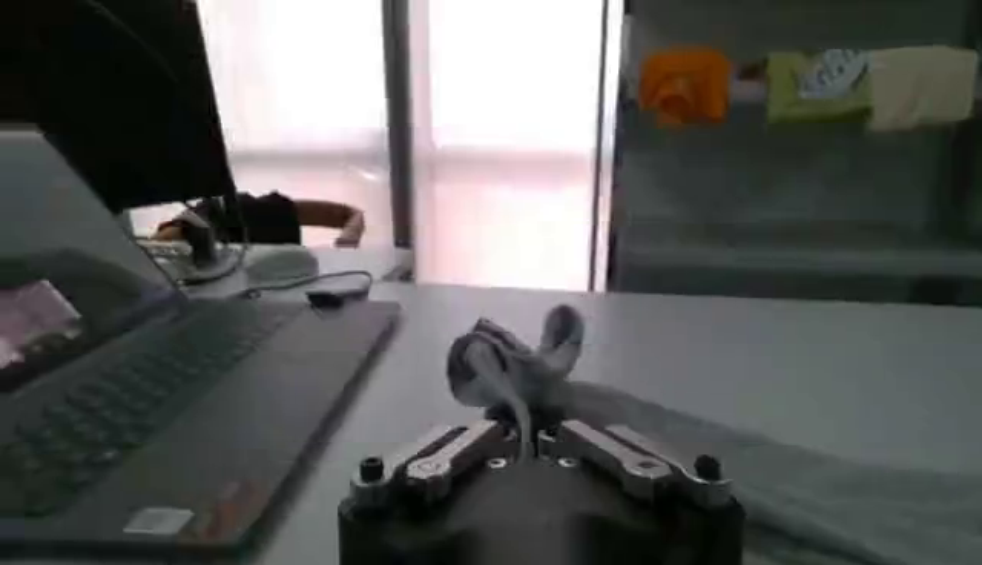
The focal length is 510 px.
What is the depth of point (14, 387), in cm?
37.3
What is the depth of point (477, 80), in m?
1.673
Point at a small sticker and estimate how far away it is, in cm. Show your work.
Position in the image: (163, 521)
Opposite edges: (129, 521), (189, 521)
Size in the image = 189 - 129 = 60 px
Actual size ~ 2.9 cm
Depth = focal length * actual size / size in the image = 510 * 2.9 / 60 = 24.6 cm
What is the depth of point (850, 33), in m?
1.315
